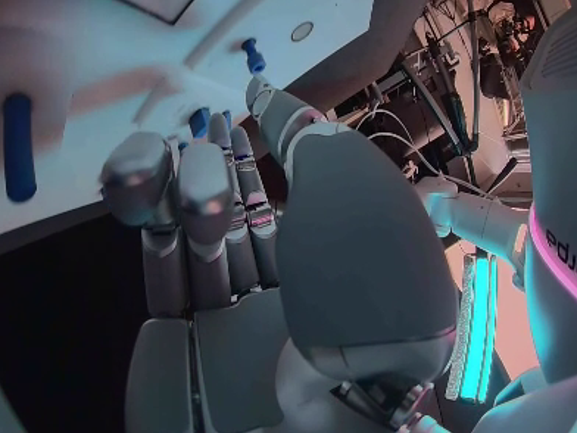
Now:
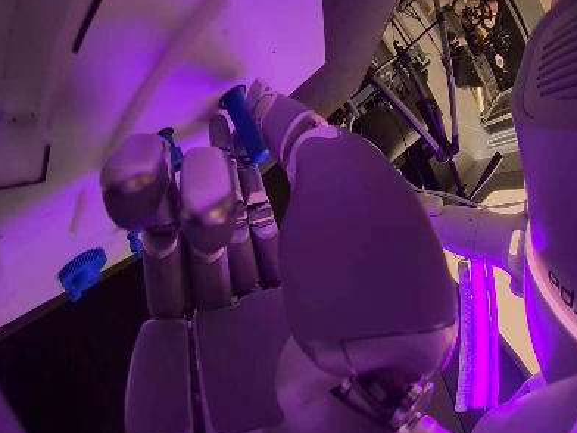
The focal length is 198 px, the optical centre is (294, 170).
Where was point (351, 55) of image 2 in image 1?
[388, 30]
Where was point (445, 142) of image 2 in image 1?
[465, 137]
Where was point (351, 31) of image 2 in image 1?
[392, 7]
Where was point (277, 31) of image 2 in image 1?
out of view
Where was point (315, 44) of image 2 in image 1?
[365, 10]
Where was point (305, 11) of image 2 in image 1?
out of view
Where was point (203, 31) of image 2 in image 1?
out of view
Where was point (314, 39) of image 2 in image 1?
[365, 4]
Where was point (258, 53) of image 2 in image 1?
[327, 2]
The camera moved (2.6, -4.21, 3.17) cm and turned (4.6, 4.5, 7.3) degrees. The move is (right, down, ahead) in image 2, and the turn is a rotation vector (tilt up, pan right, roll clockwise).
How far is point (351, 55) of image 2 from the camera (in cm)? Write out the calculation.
In image 1: (388, 30)
Lens distortion: too large to triangulate
Estimated depth ~ 26.7 cm
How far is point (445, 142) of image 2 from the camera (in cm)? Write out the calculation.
In image 1: (465, 137)
Lens distortion: too large to triangulate
Estimated depth ~ 54.5 cm
